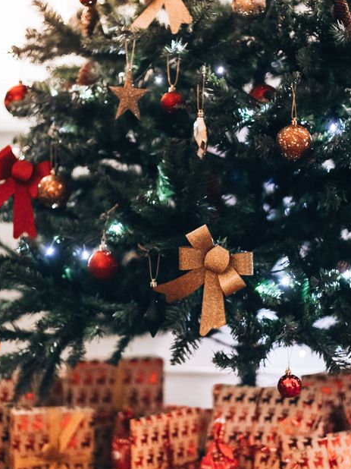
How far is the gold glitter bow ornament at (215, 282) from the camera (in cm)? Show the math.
Endpoints: (252, 253), (199, 333)
True span: about 15.4 cm
Span in the image = sqrt((252 - 199)^2 + (333 - 253)^2) = 96 px
Focal length: about 790 px
Distance from the camera = focal length * true span / span in the image = 790 * 15.4 / 96 = 126.7 cm
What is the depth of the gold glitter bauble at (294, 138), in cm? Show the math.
Endpoints: (281, 153), (306, 128)
True span: about 5.6 cm
Span in the image = sqrt((306 - 281)^2 + (153 - 128)^2) = 35 px
Distance from the camera = focal length * true span / span in the image = 790 * 5.6 / 35 = 126.4 cm
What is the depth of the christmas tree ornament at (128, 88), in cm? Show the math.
Endpoints: (125, 43), (139, 118)
True span: about 13.1 cm
Span in the image = sqrt((139 - 125)^2 + (118 - 43)^2) = 76 px
Distance from the camera = focal length * true span / span in the image = 790 * 13.1 / 76 = 136.2 cm
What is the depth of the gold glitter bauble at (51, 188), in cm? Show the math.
Endpoints: (52, 169), (52, 207)
True span: about 7.0 cm
Span in the image = 207 - 169 = 38 px
Distance from the camera = focal length * true span / span in the image = 790 * 7.0 / 38 = 145.5 cm
